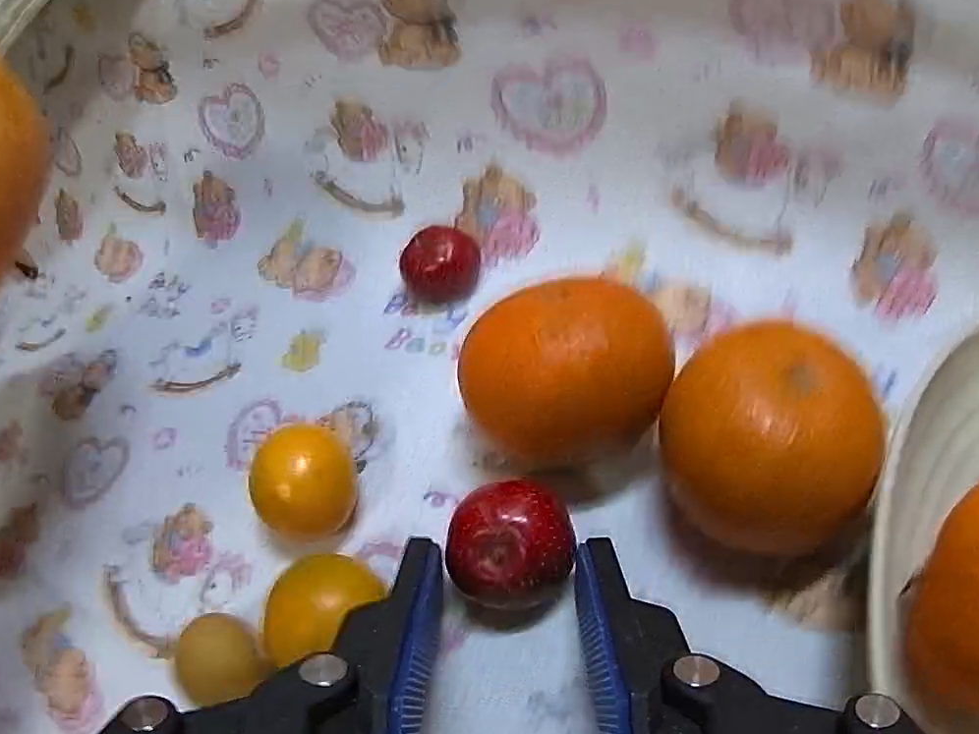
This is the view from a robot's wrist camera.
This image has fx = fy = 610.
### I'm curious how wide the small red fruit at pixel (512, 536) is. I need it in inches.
1.0 inches.

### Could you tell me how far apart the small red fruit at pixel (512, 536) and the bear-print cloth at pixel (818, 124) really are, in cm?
13.9 centimetres.

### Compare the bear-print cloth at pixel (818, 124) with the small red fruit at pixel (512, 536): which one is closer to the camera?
The small red fruit.

